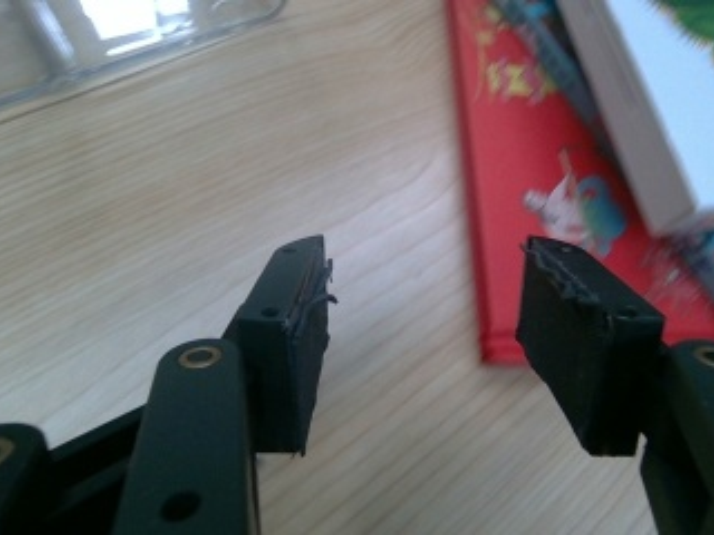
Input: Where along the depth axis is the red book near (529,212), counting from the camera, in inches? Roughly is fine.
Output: 6 in
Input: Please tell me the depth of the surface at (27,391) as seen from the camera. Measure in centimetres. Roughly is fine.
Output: 12 cm
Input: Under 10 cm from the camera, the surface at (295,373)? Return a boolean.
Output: true
